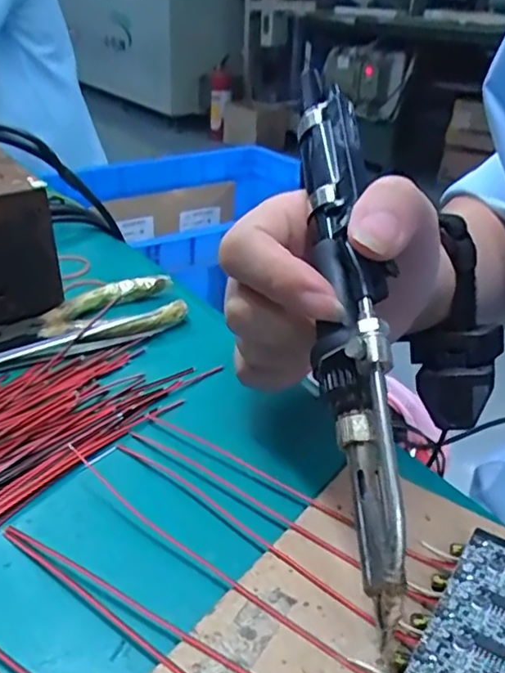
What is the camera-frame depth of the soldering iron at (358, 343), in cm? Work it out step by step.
Opposite edges: (347, 98), (376, 617)
Real span across the line of sight ~ 16.2 cm
Span in pixels = sqrt((376 - 347)**2 + (617 - 98)**2) = 520 px
Focal length ~ 590 px
Distance from the camera = focal length * real span / span in pixels = 590 * 16.2 / 520 = 18.4 cm
